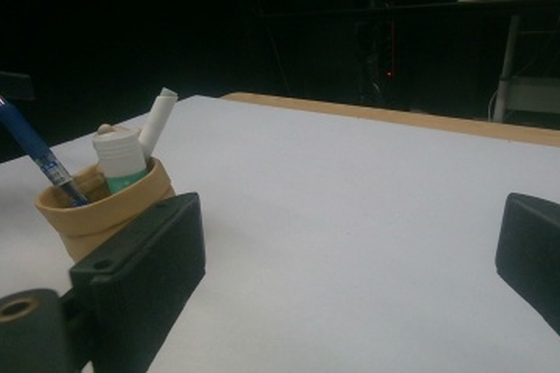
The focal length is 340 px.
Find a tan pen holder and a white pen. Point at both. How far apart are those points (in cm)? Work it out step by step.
Tan pen holder: at (84, 224), depth ≈ 20.3 cm
White pen: at (165, 101), depth ≈ 23.7 cm
Offset in the image plane ≈ 9.0 cm
Depth offset = 23.7 - 20.3 = 3.4 cm
Straight-line distance = sqrt(offset in the image plane^2 + depth offset^2) = sqrt(9.0^2 + 3.4^2) = 9.6 cm
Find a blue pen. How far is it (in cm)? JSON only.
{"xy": [35, 145], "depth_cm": 21.7}
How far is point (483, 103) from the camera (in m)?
1.733
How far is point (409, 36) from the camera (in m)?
1.947
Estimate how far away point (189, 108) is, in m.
0.644
